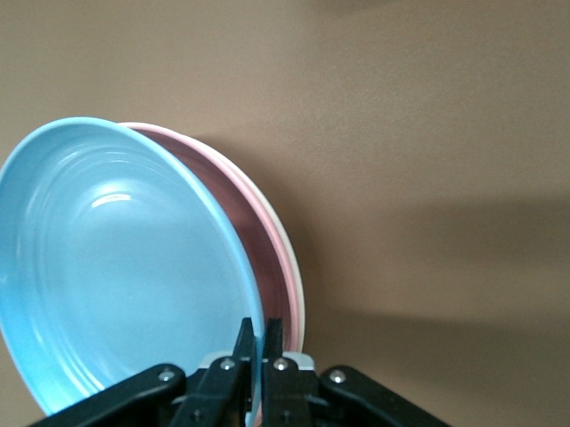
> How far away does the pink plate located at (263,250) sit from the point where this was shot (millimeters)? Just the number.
187
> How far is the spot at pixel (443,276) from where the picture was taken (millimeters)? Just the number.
174
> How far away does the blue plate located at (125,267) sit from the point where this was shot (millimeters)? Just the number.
190
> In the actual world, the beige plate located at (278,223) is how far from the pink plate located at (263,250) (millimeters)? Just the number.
20
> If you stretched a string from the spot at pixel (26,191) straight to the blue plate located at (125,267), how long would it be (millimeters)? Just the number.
67
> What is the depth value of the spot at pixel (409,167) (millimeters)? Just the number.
174
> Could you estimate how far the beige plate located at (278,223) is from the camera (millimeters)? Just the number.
176
